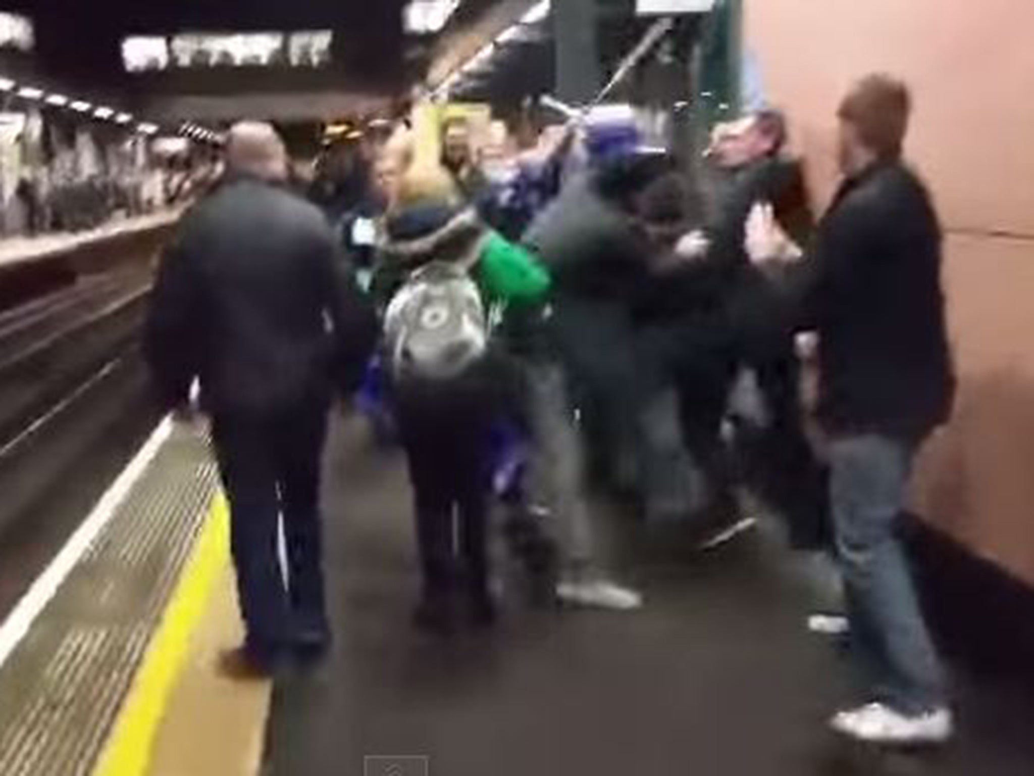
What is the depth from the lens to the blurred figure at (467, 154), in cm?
764.1
